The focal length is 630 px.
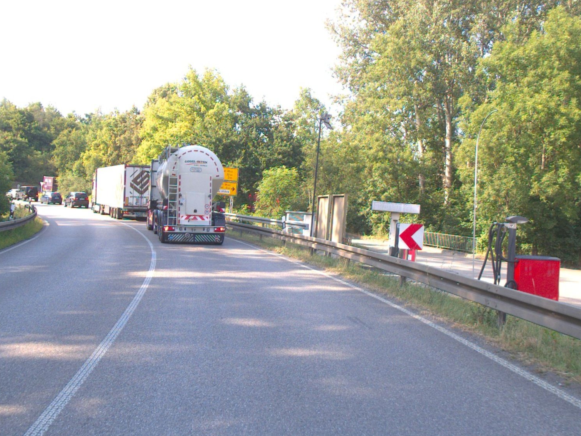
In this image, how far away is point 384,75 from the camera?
5065 centimetres

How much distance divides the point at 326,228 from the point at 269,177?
2292 cm

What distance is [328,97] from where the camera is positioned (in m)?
74.9

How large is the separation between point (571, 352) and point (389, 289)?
5.57 m

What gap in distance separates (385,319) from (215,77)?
174ft

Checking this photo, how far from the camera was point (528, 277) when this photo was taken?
597 inches

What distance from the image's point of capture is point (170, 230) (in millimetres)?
23966

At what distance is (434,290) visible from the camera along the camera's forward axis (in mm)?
10447

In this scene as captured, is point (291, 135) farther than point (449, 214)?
Yes

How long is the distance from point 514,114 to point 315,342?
33100 millimetres

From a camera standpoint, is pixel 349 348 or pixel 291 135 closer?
pixel 349 348

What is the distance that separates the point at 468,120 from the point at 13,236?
29754mm

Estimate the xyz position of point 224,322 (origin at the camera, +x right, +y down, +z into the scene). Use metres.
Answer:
(-0.88, 1.32, 8.37)

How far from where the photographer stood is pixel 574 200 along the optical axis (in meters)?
44.1

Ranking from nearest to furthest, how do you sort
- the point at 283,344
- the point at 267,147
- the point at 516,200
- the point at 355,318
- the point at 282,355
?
1. the point at 282,355
2. the point at 283,344
3. the point at 355,318
4. the point at 516,200
5. the point at 267,147

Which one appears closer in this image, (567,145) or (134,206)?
(567,145)

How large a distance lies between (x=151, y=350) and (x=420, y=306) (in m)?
4.91

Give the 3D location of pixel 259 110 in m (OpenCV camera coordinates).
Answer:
(-2.90, -9.51, 58.10)

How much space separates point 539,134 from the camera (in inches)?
1532

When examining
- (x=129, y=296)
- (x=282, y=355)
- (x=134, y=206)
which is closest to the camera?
(x=282, y=355)

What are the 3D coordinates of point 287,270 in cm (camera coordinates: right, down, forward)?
(-7, 124, 1561)

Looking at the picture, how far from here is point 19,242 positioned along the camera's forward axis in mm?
22175

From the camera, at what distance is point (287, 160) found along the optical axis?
54.9m
